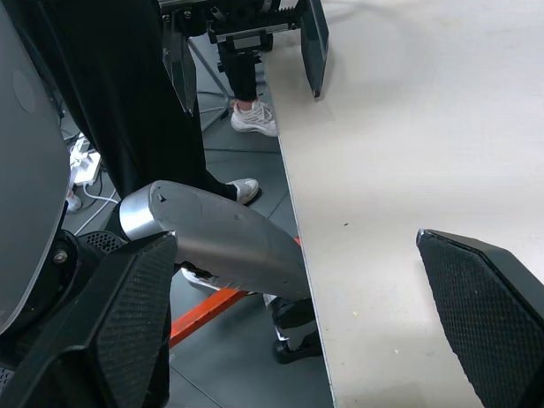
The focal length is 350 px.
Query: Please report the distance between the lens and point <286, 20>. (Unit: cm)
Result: Maybe 22.5 cm.
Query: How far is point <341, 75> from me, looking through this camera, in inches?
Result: Depth: 8.0 in.
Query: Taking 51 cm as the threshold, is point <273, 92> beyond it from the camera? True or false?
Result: false
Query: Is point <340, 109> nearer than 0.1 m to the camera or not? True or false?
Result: false
